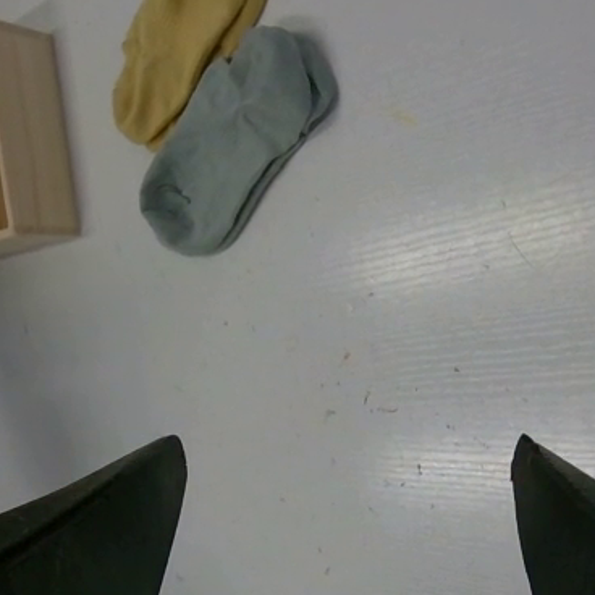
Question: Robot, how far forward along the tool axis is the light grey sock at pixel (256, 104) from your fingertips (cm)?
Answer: 27.2

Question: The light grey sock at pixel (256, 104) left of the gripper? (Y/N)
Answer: Y

